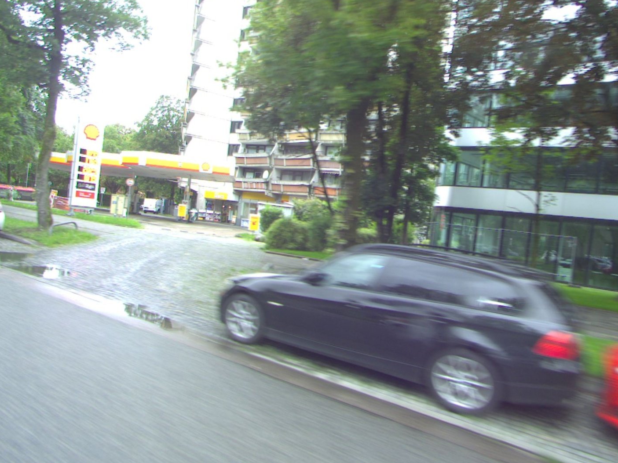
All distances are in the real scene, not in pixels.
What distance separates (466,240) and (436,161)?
28.4ft

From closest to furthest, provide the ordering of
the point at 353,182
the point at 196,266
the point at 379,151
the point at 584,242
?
the point at 353,182 < the point at 196,266 < the point at 379,151 < the point at 584,242

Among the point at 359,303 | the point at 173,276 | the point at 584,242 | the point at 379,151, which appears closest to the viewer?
the point at 359,303

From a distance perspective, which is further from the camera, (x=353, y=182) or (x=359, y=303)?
(x=353, y=182)

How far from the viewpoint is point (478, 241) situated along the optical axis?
23881mm

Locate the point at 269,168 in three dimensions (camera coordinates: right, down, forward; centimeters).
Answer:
(-438, -700, 5024)

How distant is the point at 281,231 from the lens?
57.2 ft

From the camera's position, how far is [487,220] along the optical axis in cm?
2924

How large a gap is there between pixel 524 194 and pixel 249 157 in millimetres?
34550

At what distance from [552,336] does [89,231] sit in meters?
17.3

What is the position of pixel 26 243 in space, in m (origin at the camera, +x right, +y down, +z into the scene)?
(-7.88, 0.33, 12.70)

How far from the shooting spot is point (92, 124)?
24.9 m

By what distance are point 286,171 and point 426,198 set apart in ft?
99.7

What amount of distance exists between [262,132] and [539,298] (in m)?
12.5

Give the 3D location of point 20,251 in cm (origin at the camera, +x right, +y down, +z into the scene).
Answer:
(-733, 49, 1160)

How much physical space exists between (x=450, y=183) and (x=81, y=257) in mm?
19802

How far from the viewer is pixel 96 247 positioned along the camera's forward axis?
1324 cm

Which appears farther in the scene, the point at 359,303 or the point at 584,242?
the point at 584,242

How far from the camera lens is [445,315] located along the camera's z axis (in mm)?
4101

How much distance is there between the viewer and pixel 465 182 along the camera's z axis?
2582 cm

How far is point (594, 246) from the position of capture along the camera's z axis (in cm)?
2050

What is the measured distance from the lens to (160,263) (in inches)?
436

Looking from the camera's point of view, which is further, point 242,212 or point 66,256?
point 242,212
